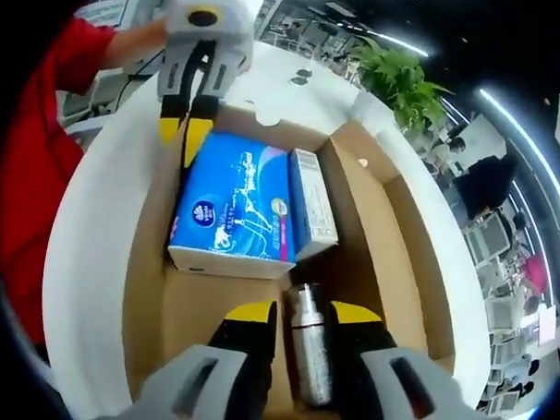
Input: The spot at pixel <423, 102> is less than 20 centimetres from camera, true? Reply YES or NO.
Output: NO
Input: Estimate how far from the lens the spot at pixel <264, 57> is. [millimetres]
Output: Roughly 698 millimetres
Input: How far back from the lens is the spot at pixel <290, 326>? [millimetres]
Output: Roughly 163 millimetres
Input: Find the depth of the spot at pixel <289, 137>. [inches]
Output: Roughly 8.4 inches
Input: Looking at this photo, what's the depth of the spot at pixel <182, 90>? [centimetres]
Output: Roughly 13.7 centimetres
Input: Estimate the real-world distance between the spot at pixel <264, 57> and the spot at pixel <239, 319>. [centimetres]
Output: Roughly 98.0 centimetres
